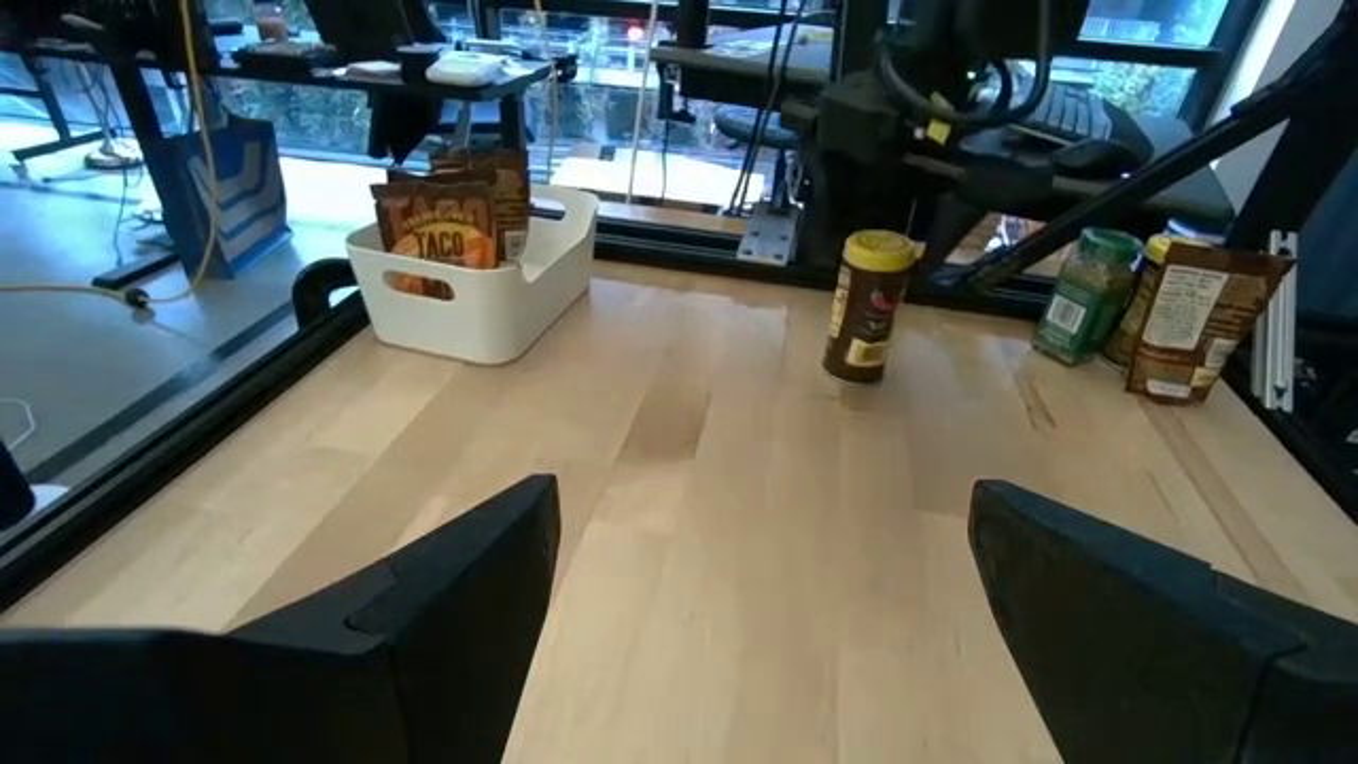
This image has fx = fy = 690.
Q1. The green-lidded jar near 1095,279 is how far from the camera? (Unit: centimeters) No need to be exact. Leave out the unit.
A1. 54

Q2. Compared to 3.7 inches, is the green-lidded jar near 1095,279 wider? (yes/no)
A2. no

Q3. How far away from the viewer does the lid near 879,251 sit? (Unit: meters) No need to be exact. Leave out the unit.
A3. 0.46

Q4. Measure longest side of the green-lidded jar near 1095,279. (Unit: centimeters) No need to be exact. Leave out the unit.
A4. 11

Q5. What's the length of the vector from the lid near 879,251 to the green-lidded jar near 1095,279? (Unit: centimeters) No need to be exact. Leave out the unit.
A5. 21

